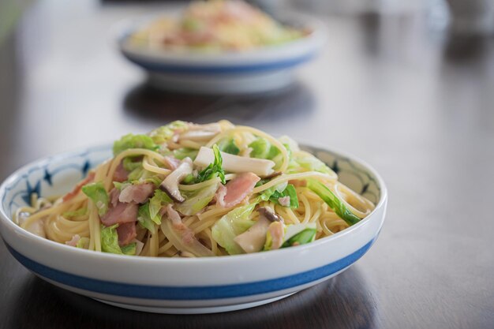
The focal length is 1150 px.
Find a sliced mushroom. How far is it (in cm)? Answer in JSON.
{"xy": [236, 162], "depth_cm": 69.9}
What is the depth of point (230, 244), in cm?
65.5
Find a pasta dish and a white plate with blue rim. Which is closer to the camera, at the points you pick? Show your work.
Pasta dish: pixel (200, 196), depth ≈ 68.0 cm
White plate with blue rim: pixel (224, 64), depth ≈ 116.3 cm
Compare the depths: 68.0 < 116.3
Closer to the camera: pasta dish
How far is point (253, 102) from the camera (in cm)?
116.6
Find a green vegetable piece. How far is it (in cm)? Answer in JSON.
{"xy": [332, 201], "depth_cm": 70.8}
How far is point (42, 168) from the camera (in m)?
0.802
